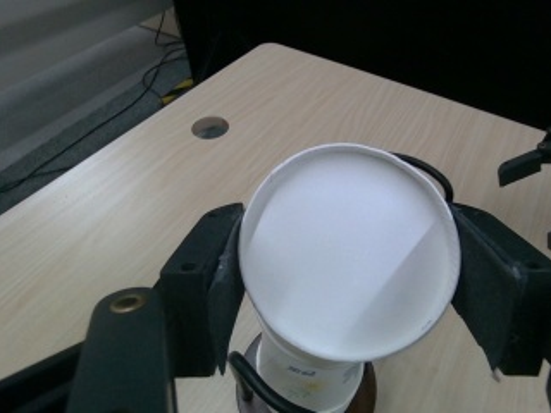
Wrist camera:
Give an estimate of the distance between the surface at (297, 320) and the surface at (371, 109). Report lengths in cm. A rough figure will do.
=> About 49 centimeters
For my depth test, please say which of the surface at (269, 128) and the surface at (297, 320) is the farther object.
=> The surface at (269, 128)
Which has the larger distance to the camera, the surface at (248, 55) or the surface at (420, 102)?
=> The surface at (248, 55)
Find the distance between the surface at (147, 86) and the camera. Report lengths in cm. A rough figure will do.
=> About 174 centimeters
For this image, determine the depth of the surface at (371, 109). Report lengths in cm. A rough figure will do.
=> About 53 centimeters
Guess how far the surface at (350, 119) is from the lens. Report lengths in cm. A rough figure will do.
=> About 51 centimeters
